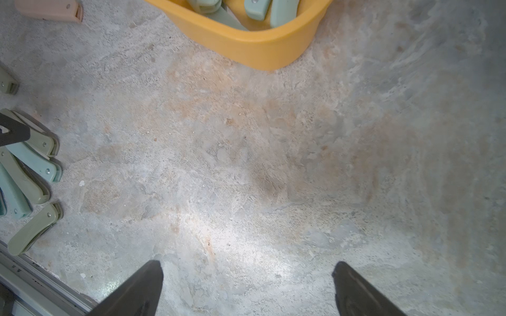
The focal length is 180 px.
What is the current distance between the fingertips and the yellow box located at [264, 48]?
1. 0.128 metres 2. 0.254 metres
1. 0.128 metres
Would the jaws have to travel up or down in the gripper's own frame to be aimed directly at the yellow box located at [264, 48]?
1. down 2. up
2. up
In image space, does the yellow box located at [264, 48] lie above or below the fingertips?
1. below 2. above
2. above
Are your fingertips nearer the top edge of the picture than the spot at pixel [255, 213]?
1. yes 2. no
2. no
